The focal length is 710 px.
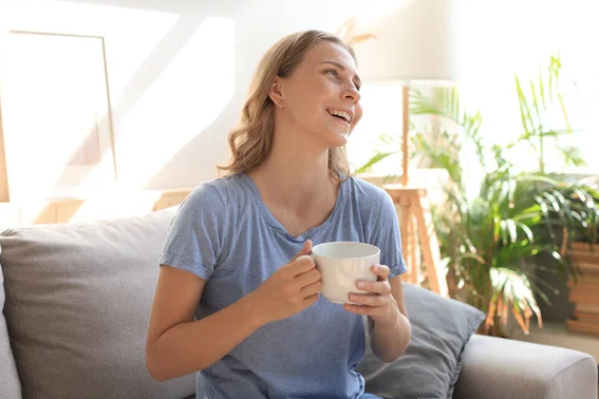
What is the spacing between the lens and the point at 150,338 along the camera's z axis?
4.16 ft

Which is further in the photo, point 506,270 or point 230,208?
point 506,270

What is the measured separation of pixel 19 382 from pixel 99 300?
0.23 meters

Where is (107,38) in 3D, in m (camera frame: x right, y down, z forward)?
(-0.65, -0.55, 2.40)

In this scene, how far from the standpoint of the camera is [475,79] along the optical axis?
391 cm

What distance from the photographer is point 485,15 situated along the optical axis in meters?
3.85

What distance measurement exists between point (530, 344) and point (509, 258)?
151 cm

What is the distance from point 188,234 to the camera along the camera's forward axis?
1.28 metres

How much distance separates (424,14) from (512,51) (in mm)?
1317

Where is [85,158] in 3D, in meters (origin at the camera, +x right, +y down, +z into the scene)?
(-0.71, -0.14, 2.36)

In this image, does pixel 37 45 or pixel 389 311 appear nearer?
pixel 389 311

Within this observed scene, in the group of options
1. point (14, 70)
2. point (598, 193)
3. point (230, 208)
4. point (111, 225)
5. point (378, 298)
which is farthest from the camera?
point (598, 193)

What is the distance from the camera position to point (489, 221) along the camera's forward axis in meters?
3.36

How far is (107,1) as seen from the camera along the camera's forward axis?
2.41 m

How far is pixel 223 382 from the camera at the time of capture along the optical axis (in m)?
1.35

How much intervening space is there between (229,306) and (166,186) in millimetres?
1523

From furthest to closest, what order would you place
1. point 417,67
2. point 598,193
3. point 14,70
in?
point 598,193 > point 417,67 > point 14,70

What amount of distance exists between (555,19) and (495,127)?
630 millimetres

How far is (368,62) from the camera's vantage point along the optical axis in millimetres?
2804

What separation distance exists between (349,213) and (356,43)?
151 centimetres

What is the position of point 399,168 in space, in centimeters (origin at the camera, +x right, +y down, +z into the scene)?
(51, -16, 363)

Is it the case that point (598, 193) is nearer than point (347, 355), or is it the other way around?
point (347, 355)

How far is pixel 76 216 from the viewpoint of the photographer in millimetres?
2328
